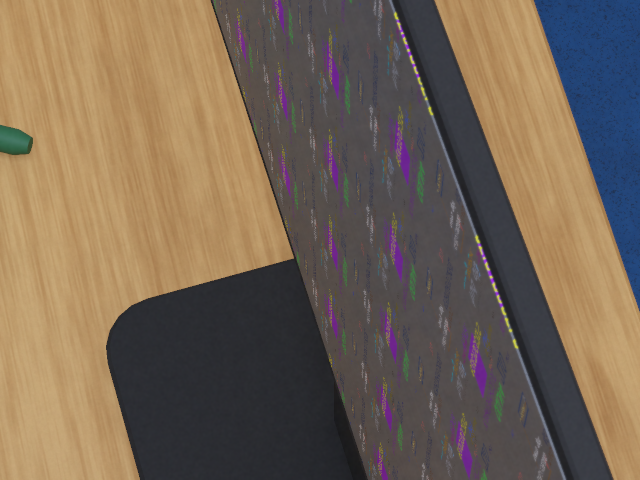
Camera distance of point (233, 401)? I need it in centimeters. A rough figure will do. 101
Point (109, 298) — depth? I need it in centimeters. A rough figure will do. 104
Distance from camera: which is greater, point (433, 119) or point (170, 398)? point (170, 398)
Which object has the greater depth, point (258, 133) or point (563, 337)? point (563, 337)
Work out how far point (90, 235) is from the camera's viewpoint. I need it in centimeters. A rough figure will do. 106
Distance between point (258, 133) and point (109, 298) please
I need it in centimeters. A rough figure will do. 18
